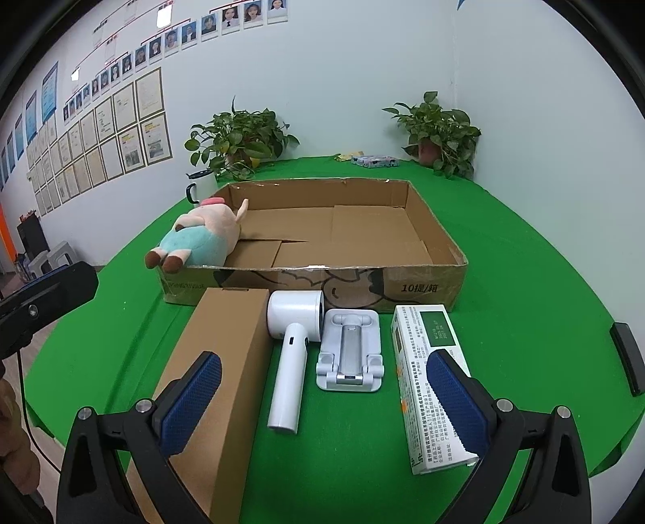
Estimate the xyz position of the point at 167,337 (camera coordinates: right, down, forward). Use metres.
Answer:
(-0.205, 0.076, 0.277)

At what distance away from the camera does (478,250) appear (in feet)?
1.40

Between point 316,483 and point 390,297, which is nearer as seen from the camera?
point 316,483

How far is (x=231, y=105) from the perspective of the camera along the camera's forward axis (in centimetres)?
108.2

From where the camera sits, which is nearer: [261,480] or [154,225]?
[261,480]

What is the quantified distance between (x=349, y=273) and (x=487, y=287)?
0.801 ft

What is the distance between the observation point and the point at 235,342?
20.9 centimetres

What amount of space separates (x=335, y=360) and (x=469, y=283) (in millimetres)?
257

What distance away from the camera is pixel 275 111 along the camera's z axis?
1.11 meters

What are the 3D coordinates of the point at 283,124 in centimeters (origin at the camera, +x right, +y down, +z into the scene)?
(-21.5, -84.9, 115.4)

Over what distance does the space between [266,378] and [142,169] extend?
187.2 centimetres

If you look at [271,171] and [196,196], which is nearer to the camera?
[196,196]

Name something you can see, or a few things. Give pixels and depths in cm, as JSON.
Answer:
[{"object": "cardboard tray", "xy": [439, 241], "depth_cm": 34.3}, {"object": "white hair dryer", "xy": [292, 342], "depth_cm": 23.4}, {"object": "green table", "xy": [524, 302], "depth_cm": 30.1}, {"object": "plush pig", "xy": [197, 238], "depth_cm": 30.1}]

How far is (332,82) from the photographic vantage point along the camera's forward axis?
99.1 centimetres

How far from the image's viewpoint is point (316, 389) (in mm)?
227

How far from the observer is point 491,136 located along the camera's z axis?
701 mm

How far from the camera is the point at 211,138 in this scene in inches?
43.84

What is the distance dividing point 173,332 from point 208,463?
0.695ft
